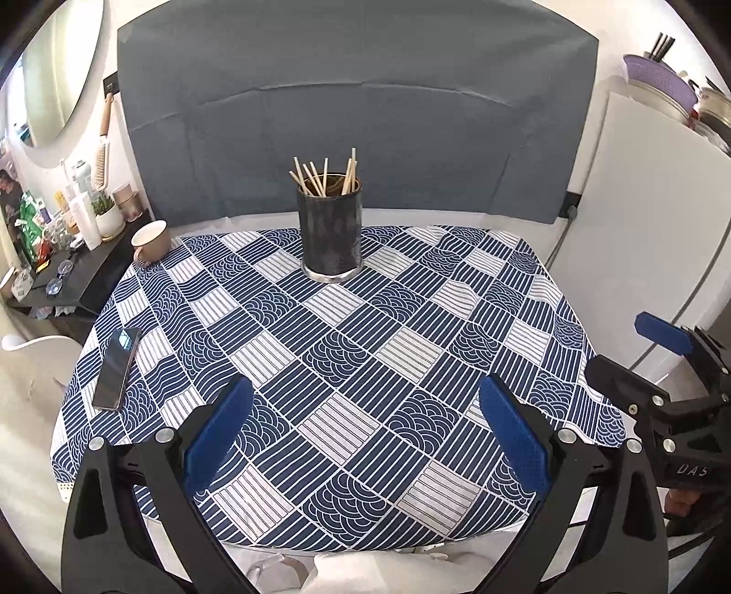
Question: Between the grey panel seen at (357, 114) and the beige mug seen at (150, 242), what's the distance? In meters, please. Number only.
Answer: 0.52

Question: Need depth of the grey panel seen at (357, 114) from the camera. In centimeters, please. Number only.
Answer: 49

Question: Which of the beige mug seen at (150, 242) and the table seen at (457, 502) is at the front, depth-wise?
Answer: table

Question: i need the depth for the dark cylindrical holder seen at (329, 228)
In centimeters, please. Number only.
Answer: 42

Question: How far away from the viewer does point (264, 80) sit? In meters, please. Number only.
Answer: 0.42

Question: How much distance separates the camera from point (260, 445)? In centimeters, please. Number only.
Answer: 29

